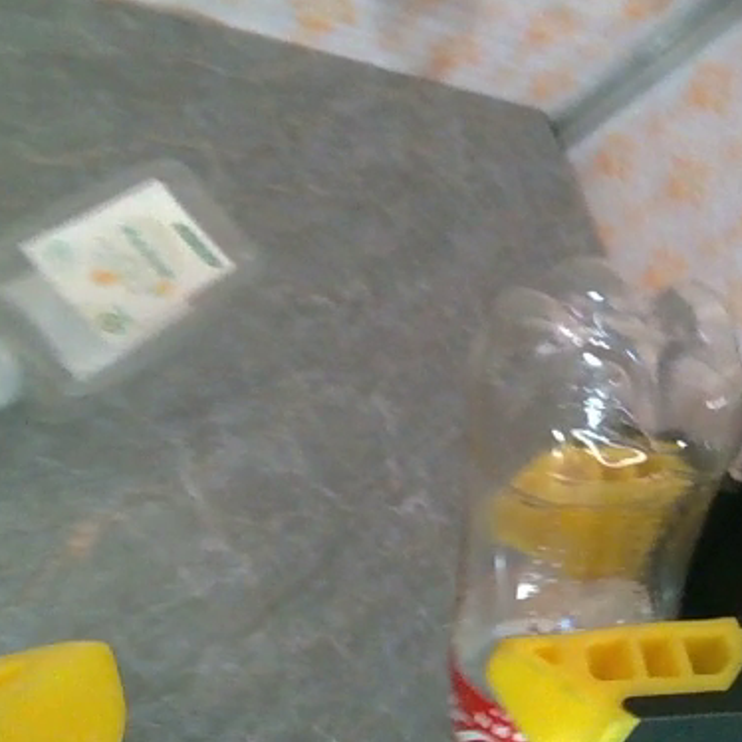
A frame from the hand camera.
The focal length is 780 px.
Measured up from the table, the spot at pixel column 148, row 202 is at 5 cm.
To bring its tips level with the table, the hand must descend 32 cm.
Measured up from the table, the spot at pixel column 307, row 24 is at 2 cm.
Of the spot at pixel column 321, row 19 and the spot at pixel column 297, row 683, the spot at pixel column 321, row 19 is higher.
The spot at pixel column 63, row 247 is 5 cm above the table.
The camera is 40 cm above the table.
